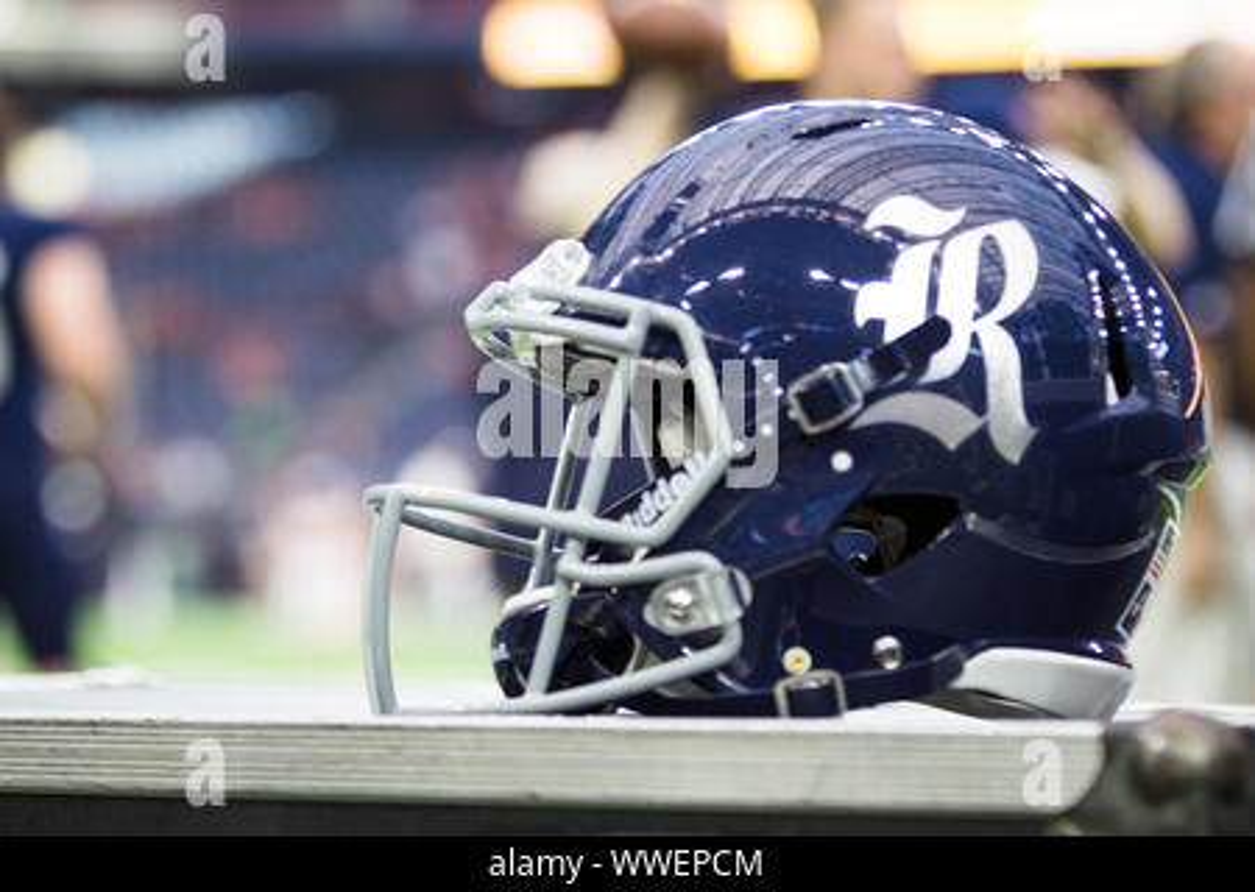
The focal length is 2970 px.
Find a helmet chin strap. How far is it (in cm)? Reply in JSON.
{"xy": [818, 692], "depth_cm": 119.1}
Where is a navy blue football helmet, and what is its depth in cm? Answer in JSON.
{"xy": [835, 436], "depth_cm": 122.2}
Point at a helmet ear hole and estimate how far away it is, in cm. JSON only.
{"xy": [891, 531], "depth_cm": 126.2}
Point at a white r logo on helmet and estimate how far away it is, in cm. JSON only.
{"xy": [957, 313], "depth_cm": 121.7}
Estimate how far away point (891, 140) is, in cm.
126.6
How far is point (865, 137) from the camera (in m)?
1.267
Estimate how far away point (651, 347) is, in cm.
123.2
